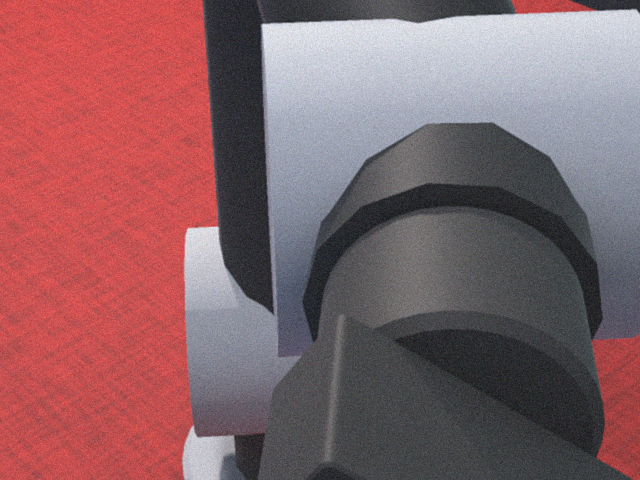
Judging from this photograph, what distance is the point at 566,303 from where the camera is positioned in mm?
289

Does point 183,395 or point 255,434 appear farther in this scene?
point 183,395

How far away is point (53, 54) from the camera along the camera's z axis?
44.65 inches

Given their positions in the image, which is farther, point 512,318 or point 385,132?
point 385,132

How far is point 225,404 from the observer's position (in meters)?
0.569

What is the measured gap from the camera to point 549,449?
275 mm

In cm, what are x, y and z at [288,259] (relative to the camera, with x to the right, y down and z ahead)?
(-0.9, 0.6, 33.4)

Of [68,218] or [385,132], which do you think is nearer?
[385,132]

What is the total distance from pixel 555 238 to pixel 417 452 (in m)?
0.091

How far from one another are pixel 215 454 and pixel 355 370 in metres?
0.427

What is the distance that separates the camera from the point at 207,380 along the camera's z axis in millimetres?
562

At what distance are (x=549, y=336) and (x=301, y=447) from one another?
66 mm

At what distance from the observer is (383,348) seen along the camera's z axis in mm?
265

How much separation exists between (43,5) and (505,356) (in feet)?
3.424

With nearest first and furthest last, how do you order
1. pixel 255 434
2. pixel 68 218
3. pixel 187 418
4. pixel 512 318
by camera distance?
pixel 512 318
pixel 255 434
pixel 187 418
pixel 68 218

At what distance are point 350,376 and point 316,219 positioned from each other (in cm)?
8.8

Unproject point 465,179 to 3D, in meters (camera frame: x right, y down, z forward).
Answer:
(0.038, -0.016, 0.307)

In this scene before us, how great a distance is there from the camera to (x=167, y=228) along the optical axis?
0.901m

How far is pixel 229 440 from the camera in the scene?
0.673 m

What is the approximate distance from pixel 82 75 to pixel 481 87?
0.814m

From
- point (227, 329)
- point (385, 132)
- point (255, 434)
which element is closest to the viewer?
point (385, 132)

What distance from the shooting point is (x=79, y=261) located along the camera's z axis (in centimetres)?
86.8

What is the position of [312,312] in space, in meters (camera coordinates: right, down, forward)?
(-0.002, 0.020, 0.331)
